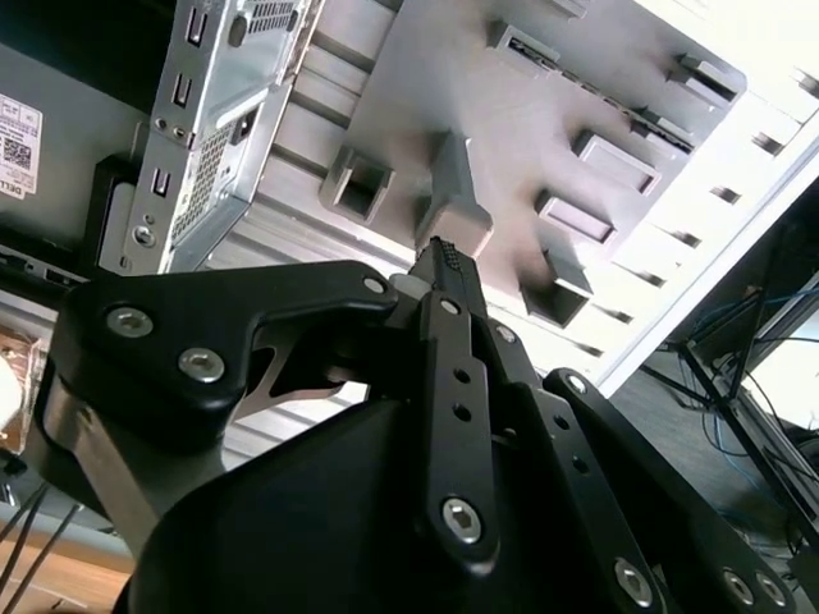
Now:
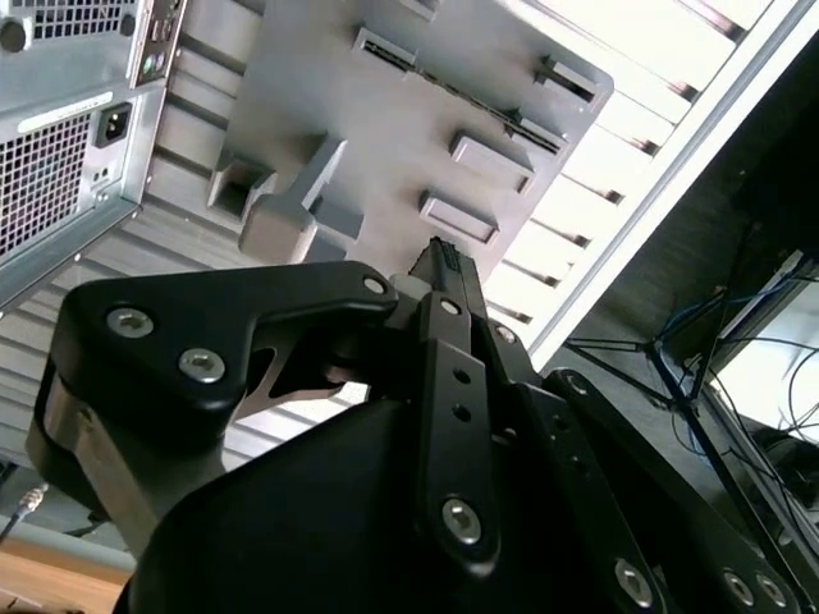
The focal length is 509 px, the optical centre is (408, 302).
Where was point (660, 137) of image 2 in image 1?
[785, 136]
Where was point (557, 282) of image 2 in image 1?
[662, 282]
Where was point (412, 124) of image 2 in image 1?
[539, 123]
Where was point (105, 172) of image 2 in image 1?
[228, 169]
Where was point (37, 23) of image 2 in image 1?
[253, 18]
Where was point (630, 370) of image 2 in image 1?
[665, 370]
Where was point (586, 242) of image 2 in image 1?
[697, 242]
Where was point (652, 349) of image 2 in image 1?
[684, 349]
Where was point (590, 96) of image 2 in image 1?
[731, 95]
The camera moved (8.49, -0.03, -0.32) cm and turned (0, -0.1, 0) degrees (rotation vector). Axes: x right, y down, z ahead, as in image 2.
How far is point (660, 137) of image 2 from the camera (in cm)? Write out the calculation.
Match in image 1: (785, 136)
Lens distortion: small
With the camera's turn undone = (785, 136) rotated by (0, 0.1, 0) degrees = (786, 136)
Shift in x = 786 − 660 = 126 px
Pixels from centre = 786 − 408 = 378 px
Depth = (focal length × move right − pixels from centre × move ahead) ÷ shift = (509 × 8.49 − 378 × (-0.32)) ÷ 126 = (4321.41 − (-120.96)) ÷ 126 = 4442.37 ÷ 126 = 35.3 cm
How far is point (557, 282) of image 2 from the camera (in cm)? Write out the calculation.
Match in image 1: (662, 282)
Lens distortion: small
With the camera's turn undone = (662, 282) rotated by (0, 0.1, 0) degrees = (663, 282)
Shift in x = 663 − 557 = 106 px
Pixels from centre = 663 − 408 = 255 px
Depth = (focal length × move right − pixels from centre × move ahead) ÷ shift = (509 × 8.49 − 255 × (-0.32)) ÷ 106 = (4321.41 − (-81.6)) ÷ 106 = 4403.01 ÷ 106 = 41.5 cm
